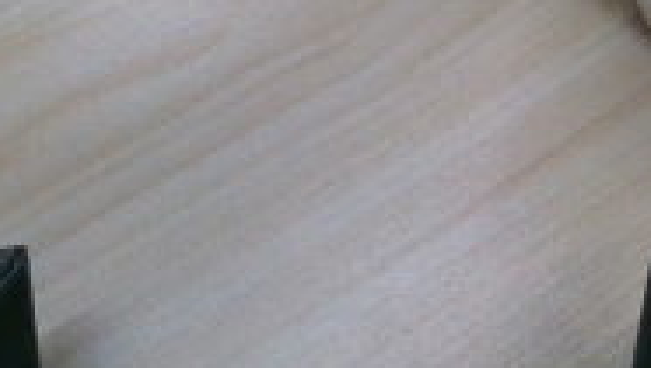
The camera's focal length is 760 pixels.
### the surface at [8, 348] vs the surface at [96, 173], which is further away
The surface at [96, 173].

### In terms of depth, which comes first from the camera: the surface at [526, 1] or the surface at [173, 201]?
The surface at [173, 201].

### What's the depth to the surface at [498, 12]?
0.148 m.

### Estimate the camera's range to the surface at [204, 82].
0.134 m.

### Estimate the camera's range to the surface at [631, 261].
0.121 m.

